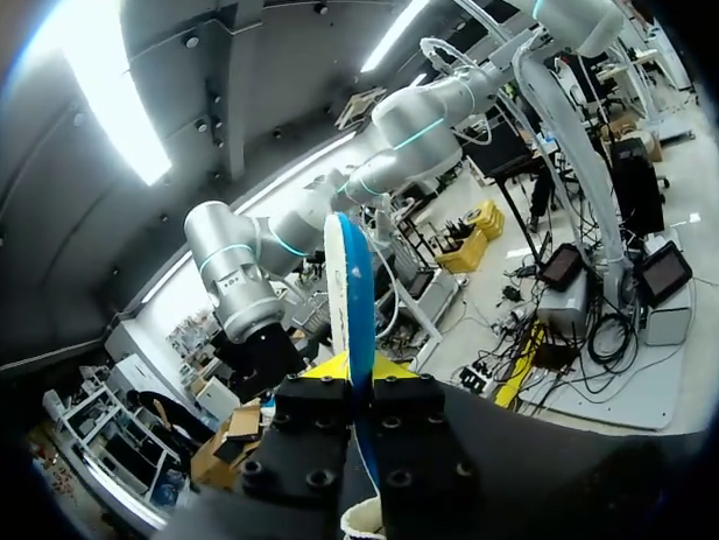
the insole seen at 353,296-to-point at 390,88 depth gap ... 4.0m
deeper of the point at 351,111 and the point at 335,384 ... the point at 351,111
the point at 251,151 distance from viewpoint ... 4.1m
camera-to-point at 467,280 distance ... 2.0m
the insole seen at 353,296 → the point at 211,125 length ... 3.7m
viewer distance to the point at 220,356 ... 2.8m
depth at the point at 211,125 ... 2.5m
